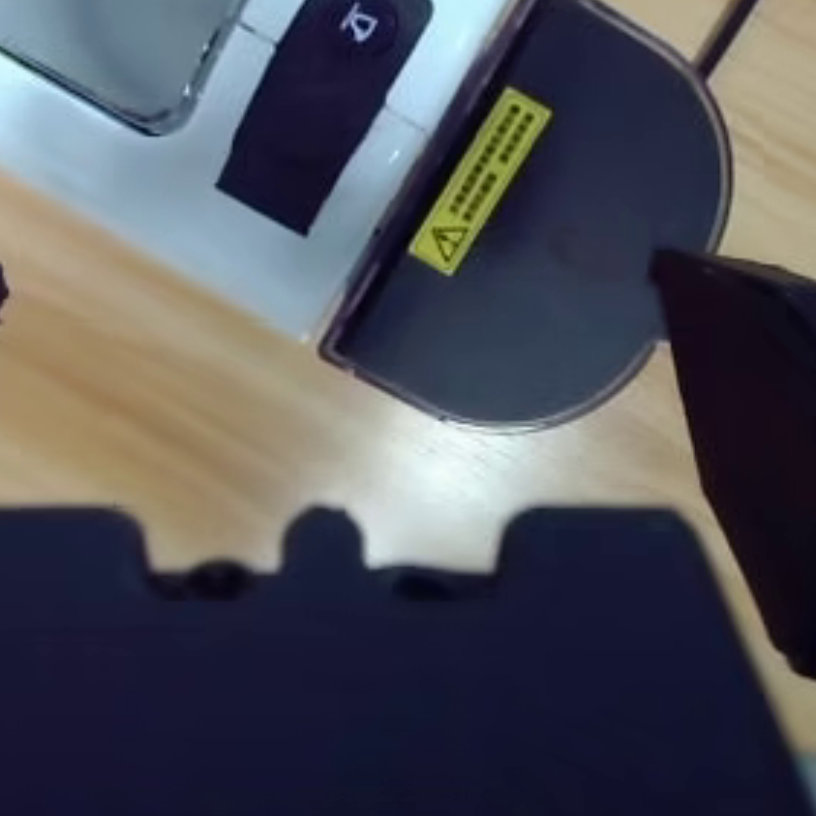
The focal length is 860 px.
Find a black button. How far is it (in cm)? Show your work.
Position in the image: (347, 45)
Edge pixels: (270, 62), (375, 118)
Span in pixels = sqrt((375 - 270)^2 + (118 - 62)^2) = 119 px
Real span ≈ 2.1 cm
Distance from the camera = focal length * real span / span in pixels = 860 * 2.1 / 119 = 15.2 cm
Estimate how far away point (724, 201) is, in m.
0.201
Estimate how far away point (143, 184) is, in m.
0.164
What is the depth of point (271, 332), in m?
0.381
